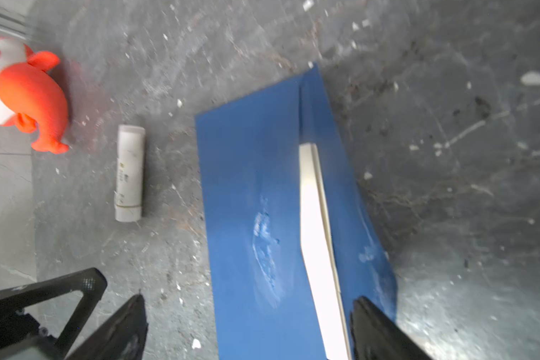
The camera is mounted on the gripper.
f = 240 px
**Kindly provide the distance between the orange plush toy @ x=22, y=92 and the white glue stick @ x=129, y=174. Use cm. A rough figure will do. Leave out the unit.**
25

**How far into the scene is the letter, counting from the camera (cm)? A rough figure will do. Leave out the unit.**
16

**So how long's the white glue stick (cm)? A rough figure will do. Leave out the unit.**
10

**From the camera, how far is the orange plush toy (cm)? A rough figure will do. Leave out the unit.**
35

